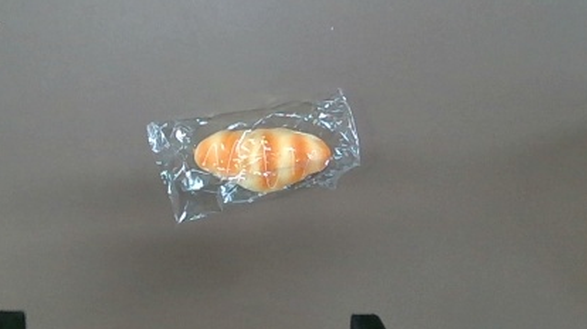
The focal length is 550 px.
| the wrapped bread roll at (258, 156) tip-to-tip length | 13.2 centimeters |
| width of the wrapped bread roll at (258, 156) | 6.4 centimeters |
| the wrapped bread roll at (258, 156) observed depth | 53.6 centimeters |
